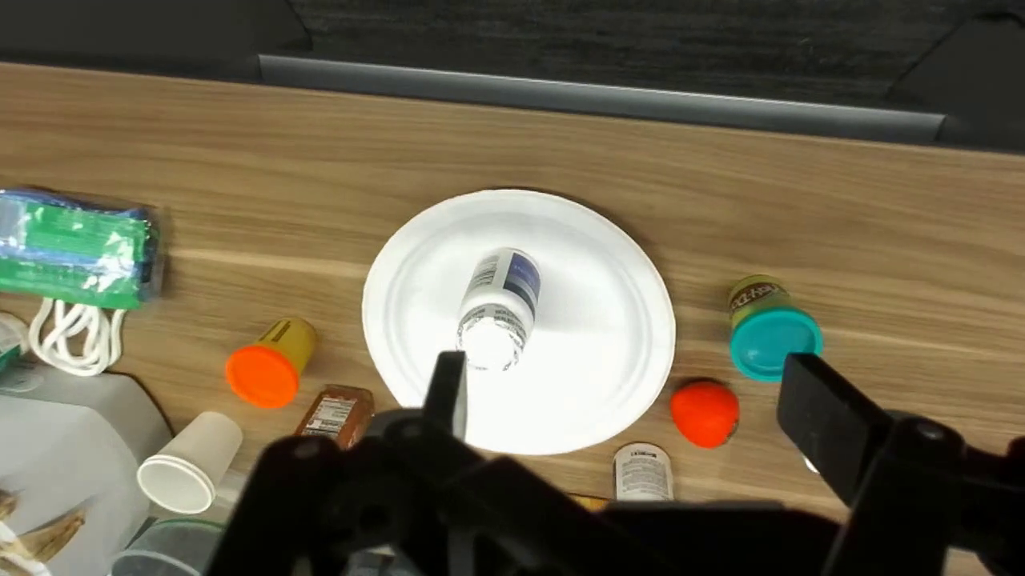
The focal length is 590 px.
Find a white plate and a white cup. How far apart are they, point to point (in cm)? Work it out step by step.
White plate: pixel (596, 336), depth ≈ 42.1 cm
White cup: pixel (196, 460), depth ≈ 47.0 cm
Difference in the image plane ≈ 33.0 cm
Depth difference = 47.0 - 42.1 = 4.9 cm
Total distance = √(difference in the image plane² + depth difference²) = √(33.0² + 4.9²) = 33.4 cm
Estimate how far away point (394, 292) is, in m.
0.409
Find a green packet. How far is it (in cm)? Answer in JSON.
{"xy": [76, 248], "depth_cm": 40.2}
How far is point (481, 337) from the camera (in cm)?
33.1
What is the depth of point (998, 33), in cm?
107.9
